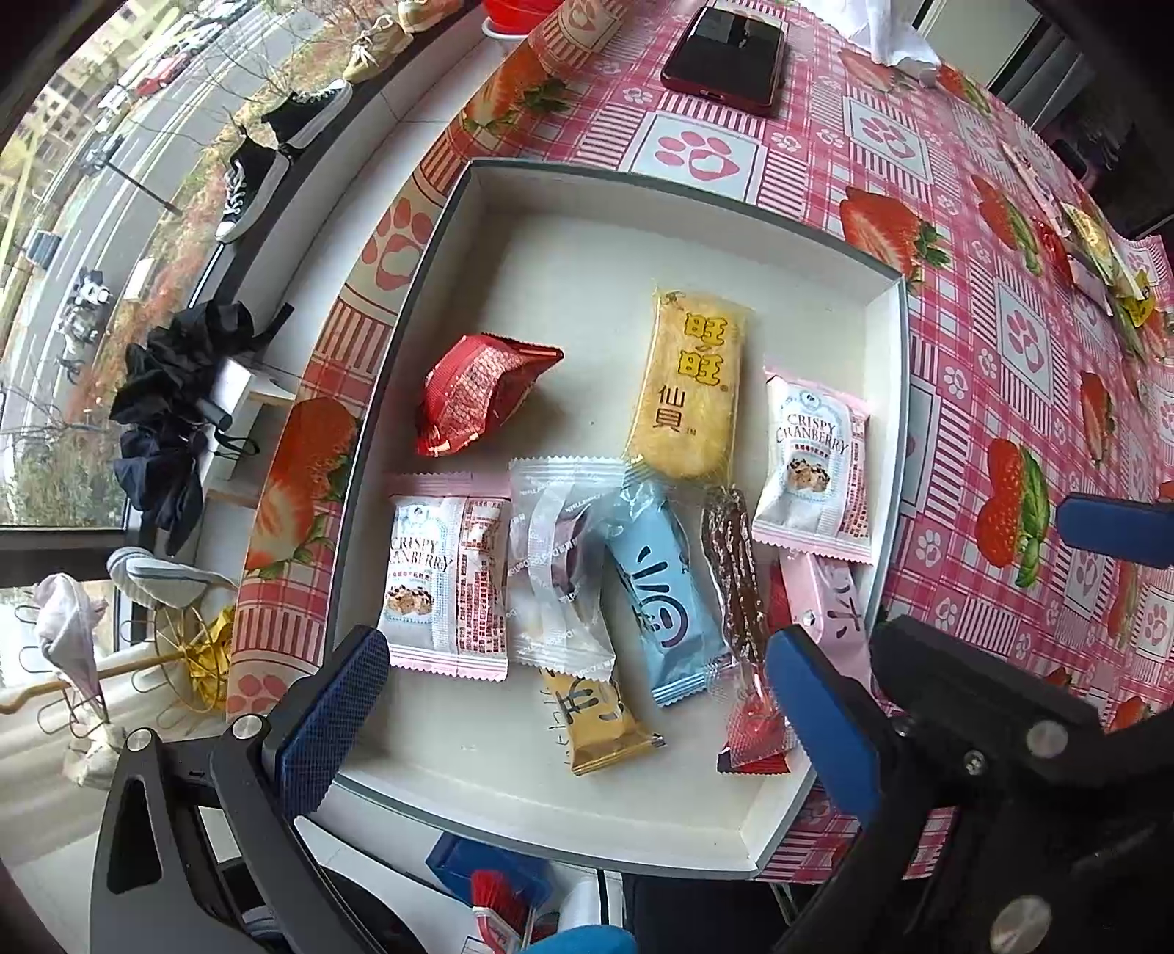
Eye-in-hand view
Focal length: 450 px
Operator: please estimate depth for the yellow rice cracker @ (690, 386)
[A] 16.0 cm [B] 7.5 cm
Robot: [A]
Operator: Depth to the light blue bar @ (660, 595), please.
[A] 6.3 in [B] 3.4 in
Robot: [A]
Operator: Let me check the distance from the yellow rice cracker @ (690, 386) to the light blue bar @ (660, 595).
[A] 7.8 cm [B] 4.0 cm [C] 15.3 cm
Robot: [A]
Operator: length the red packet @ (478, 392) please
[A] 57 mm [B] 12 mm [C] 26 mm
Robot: [A]
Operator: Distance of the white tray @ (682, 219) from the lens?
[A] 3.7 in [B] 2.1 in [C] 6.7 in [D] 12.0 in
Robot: [C]
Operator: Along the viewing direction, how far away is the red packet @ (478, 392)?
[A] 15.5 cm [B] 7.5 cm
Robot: [A]
